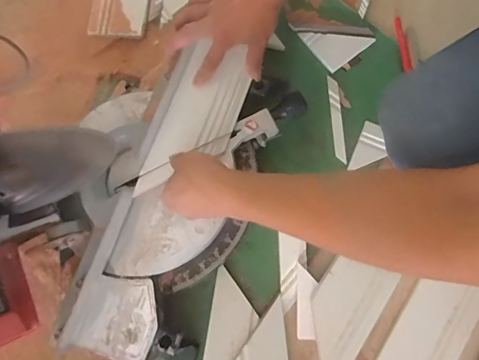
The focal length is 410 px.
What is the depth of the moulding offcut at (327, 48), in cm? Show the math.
Edge pixels: (297, 36), (375, 36)
Real span ≈ 13.5 cm
Span in pixels = 375 - 297 = 78 px
Depth = focal length × real span / span in pixels = 410 × 13.5 / 78 = 71.0 cm
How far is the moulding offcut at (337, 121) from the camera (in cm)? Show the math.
Edge pixels: (332, 77), (341, 163)
Real span ≈ 14.2 cm
Span in pixels = √((341 - 332)² + (163 - 77)²) = 86 px
Depth = focal length × real span / span in pixels = 410 × 14.2 / 86 = 67.7 cm
